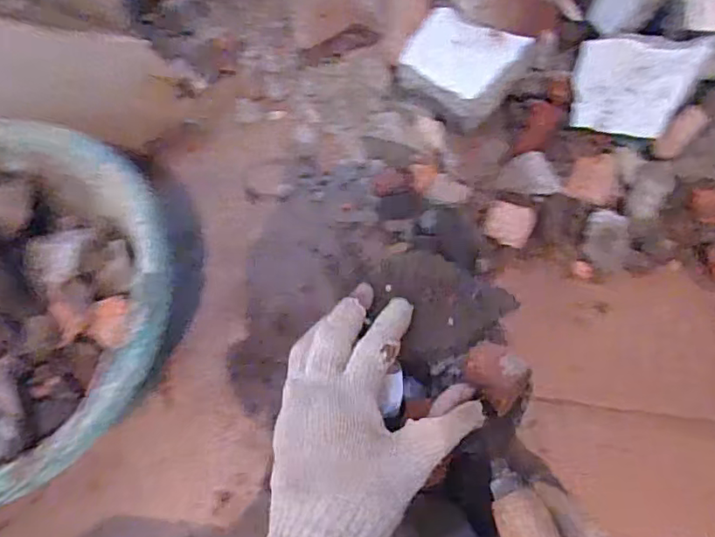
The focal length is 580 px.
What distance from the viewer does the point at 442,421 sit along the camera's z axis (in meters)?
0.351

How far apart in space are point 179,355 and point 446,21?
384 mm

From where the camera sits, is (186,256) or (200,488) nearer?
(200,488)

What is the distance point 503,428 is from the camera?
388 millimetres

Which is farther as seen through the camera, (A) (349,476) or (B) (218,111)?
(B) (218,111)

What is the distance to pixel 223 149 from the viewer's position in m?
0.600

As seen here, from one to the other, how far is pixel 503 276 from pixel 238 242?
0.856 ft

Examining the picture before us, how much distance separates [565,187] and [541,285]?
96 mm

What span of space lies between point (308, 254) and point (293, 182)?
79 mm

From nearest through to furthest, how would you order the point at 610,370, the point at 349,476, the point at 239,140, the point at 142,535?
1. the point at 349,476
2. the point at 142,535
3. the point at 610,370
4. the point at 239,140

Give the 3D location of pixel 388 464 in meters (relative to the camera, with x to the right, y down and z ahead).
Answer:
(0.018, 0.116, 0.338)

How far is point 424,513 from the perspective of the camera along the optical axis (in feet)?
1.430

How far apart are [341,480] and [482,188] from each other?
324 millimetres

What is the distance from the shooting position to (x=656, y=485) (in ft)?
1.617

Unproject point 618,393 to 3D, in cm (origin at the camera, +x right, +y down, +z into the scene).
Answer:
(23.9, 11.4, 52.1)

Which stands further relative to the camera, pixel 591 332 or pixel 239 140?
pixel 239 140

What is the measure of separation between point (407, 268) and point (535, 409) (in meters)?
0.204

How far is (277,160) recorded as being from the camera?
595 millimetres

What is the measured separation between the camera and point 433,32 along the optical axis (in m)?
0.510

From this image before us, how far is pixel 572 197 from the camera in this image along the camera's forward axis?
0.546 meters

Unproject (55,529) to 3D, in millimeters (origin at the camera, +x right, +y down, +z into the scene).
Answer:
(-247, 213, 469)

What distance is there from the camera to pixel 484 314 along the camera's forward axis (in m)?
0.389

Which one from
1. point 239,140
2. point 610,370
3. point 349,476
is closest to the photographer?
point 349,476
